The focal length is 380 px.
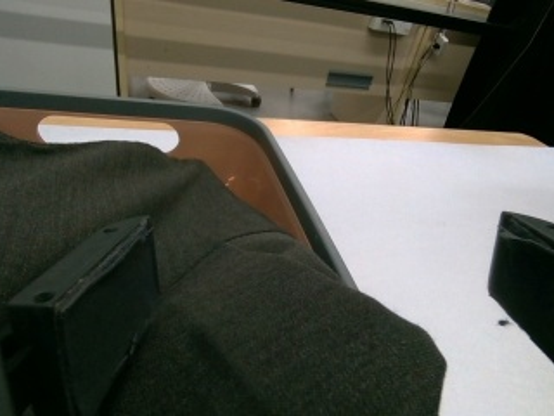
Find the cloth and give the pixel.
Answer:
(246, 312)

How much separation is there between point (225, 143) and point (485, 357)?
22.2 centimetres

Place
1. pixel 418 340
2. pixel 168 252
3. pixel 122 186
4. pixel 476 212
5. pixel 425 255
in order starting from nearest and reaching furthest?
1. pixel 418 340
2. pixel 168 252
3. pixel 122 186
4. pixel 425 255
5. pixel 476 212

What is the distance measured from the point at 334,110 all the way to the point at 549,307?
2293 millimetres

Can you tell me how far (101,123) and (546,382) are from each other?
0.47 metres

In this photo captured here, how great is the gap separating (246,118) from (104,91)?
125.4 centimetres

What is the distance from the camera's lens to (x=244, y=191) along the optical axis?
266 millimetres

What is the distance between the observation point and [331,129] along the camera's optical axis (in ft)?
1.79

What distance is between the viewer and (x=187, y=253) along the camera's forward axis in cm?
16.4

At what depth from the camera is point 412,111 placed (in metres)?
1.80

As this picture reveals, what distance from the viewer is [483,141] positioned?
0.62 m

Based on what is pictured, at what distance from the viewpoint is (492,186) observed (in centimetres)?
44.3

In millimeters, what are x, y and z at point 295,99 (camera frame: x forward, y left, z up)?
(2403, -118, 692)

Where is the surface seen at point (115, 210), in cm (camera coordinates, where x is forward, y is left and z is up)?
(16.4, 7.0, -0.1)

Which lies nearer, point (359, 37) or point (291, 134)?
point (291, 134)

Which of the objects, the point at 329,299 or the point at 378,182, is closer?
the point at 329,299

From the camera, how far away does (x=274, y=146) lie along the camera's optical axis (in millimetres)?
223

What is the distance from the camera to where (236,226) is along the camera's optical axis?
7.35 inches
